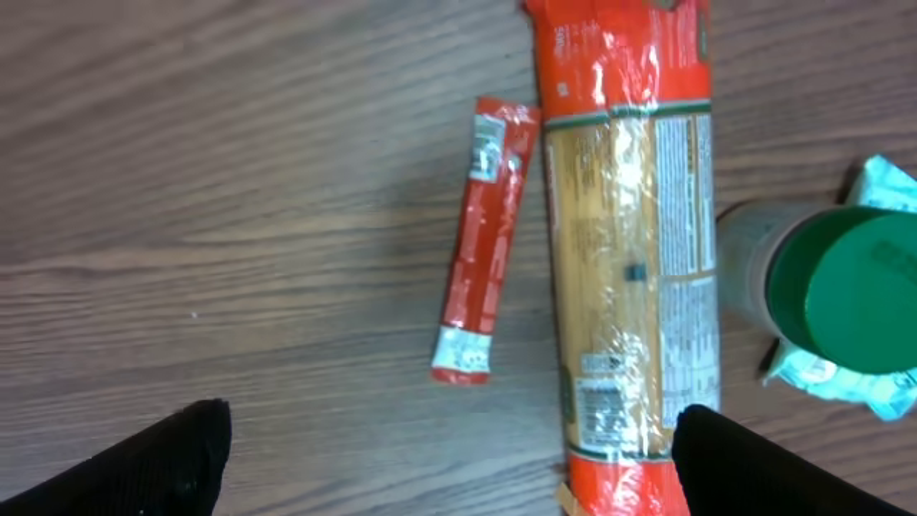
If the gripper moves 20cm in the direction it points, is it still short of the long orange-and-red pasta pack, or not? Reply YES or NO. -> NO
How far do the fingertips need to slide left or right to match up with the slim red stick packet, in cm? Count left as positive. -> -1.3
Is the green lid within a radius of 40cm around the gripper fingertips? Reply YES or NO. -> YES
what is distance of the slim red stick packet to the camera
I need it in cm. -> 25.1
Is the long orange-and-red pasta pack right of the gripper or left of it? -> right
